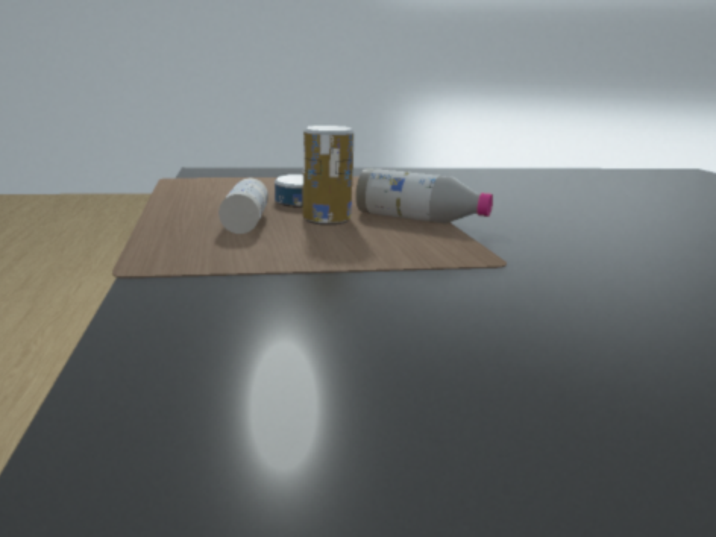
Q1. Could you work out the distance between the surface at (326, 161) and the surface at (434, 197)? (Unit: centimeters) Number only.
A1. 14.8

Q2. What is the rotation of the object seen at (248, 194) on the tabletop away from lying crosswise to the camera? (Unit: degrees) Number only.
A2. 88

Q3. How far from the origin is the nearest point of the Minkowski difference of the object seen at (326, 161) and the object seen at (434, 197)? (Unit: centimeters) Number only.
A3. 1.4

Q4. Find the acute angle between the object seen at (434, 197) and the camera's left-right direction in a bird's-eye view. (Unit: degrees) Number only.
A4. 24

